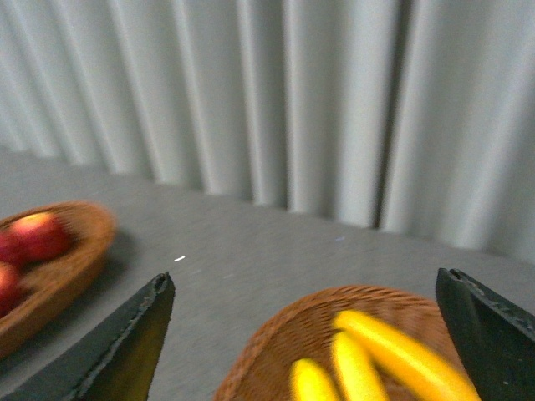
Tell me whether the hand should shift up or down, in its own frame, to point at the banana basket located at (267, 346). down
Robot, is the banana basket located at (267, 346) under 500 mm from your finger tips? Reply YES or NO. YES
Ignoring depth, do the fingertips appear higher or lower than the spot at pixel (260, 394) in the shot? higher
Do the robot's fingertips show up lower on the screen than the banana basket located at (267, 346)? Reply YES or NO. NO
